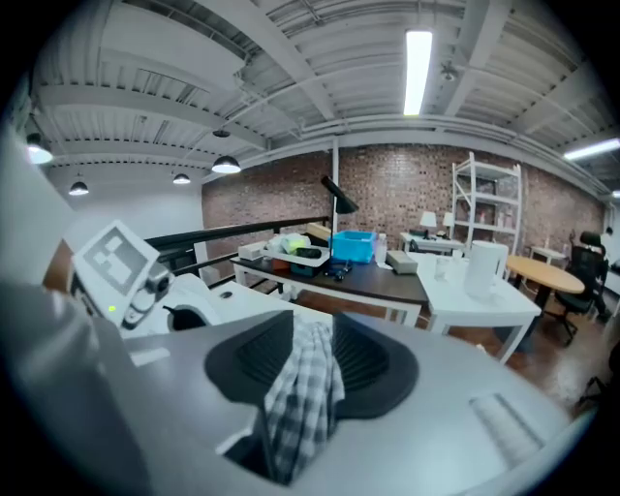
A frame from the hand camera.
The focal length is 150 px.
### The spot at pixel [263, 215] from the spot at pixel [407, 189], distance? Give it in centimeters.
About 339.5 centimeters

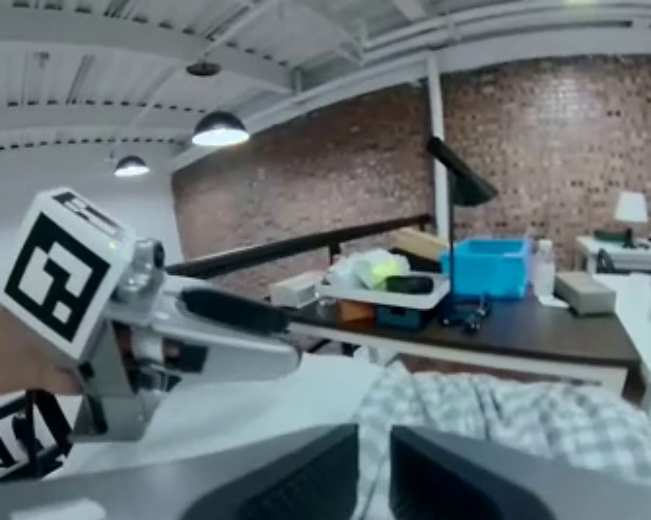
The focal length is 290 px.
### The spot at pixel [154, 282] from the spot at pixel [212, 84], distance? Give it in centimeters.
About 452.6 centimeters

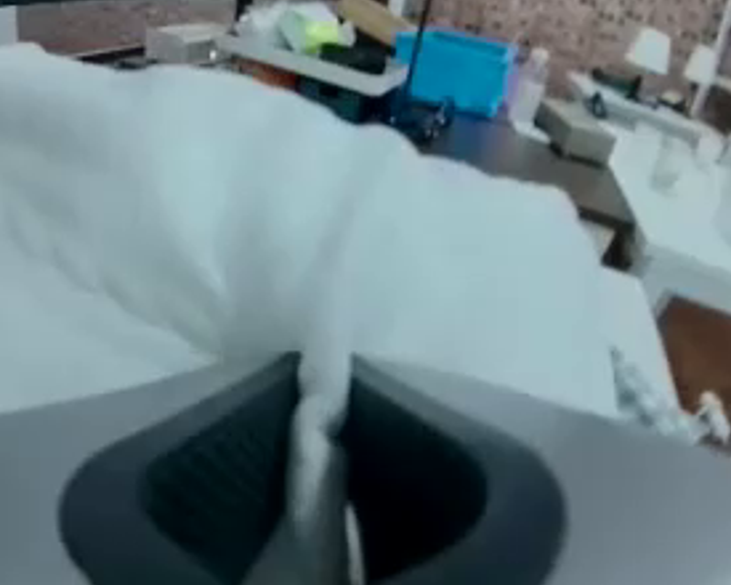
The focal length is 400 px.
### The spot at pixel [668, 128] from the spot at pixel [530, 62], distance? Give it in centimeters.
About 135.0 centimeters

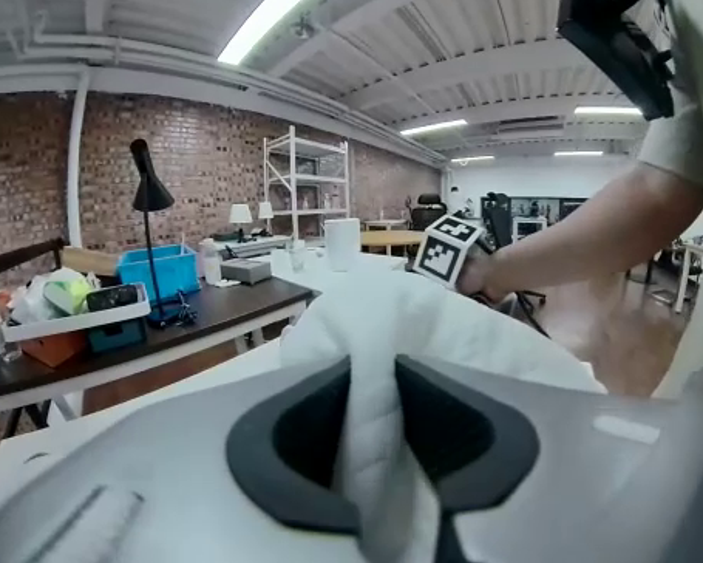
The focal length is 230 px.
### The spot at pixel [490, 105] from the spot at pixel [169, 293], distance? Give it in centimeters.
About 491.4 centimeters

